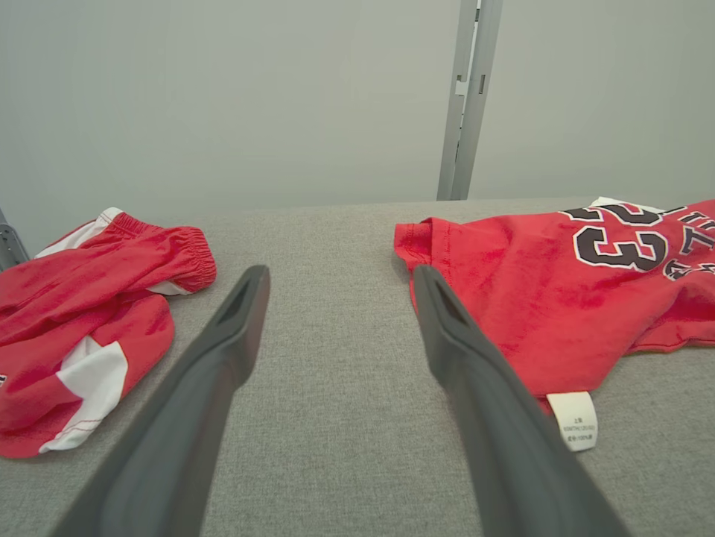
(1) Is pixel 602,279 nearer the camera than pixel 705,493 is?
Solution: nope
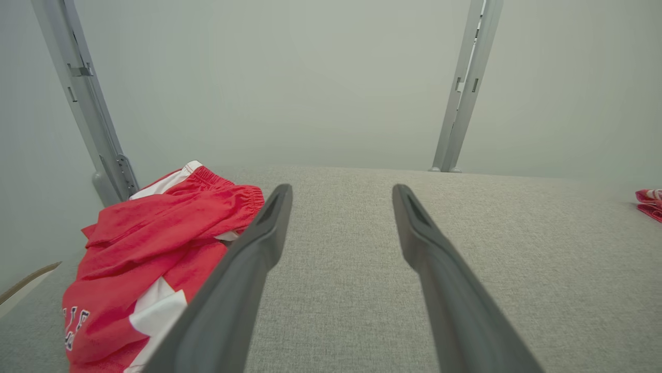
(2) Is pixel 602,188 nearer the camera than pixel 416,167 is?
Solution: yep
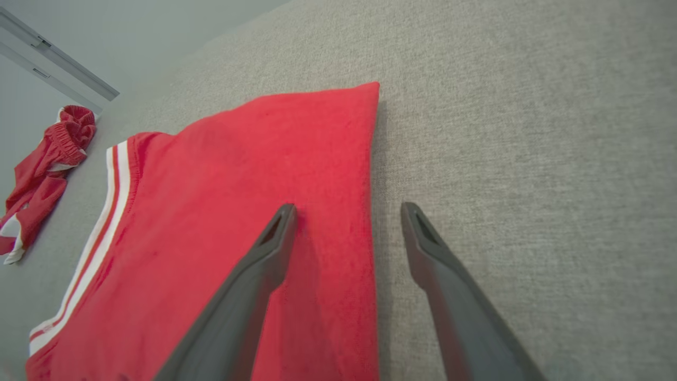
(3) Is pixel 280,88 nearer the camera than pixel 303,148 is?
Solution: nope
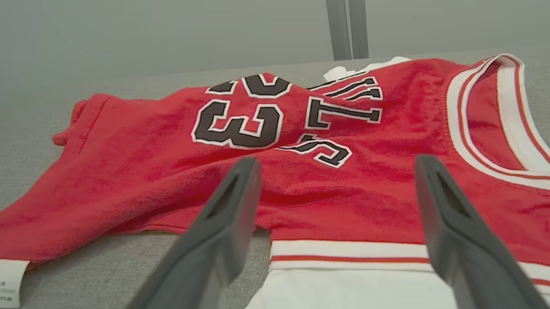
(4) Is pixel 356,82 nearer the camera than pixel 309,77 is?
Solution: yep
